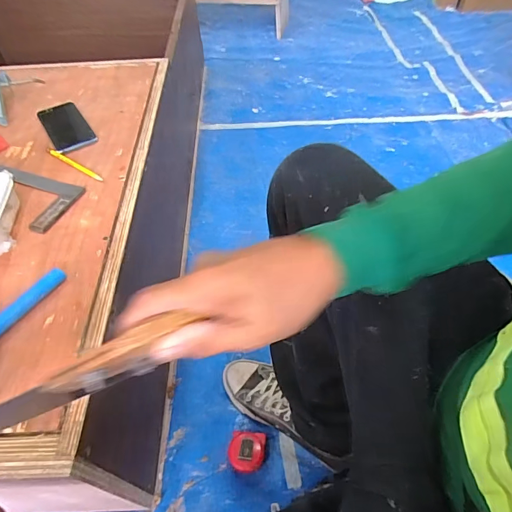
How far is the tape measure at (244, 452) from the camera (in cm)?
67.2
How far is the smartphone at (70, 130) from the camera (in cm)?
74.6
